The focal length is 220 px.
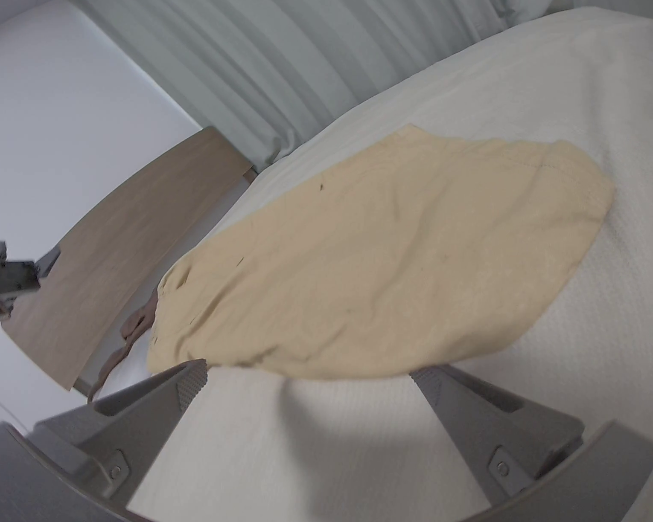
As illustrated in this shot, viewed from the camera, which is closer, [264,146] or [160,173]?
[160,173]

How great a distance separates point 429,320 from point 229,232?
304mm

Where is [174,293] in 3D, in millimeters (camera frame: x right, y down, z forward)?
(-217, 49, 274)

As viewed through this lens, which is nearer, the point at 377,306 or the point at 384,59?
the point at 377,306

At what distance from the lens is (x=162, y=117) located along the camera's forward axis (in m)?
0.951

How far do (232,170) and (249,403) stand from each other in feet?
4.402

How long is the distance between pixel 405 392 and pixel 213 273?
0.261m

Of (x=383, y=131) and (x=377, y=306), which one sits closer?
(x=377, y=306)

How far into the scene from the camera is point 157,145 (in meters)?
0.927

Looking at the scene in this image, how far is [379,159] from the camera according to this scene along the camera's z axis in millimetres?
226

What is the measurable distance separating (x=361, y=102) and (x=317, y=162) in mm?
683

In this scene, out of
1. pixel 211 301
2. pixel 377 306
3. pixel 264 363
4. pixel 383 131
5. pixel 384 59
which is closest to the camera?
pixel 377 306

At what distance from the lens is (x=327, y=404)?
91 mm

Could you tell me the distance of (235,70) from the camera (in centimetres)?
87.0

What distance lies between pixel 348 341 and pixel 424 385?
39 mm

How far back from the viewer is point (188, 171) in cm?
99.3

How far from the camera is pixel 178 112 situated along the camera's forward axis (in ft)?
3.386

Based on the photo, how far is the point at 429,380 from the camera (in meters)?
0.074

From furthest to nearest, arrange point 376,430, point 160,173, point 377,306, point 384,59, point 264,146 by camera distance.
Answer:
point 264,146, point 160,173, point 384,59, point 377,306, point 376,430

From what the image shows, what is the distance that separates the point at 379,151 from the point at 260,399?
0.267m

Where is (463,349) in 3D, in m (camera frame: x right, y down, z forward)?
(0.053, 0.034, 0.075)

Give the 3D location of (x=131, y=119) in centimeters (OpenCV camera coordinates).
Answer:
(-107.4, -78.8, 81.0)

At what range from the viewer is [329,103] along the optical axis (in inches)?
36.66
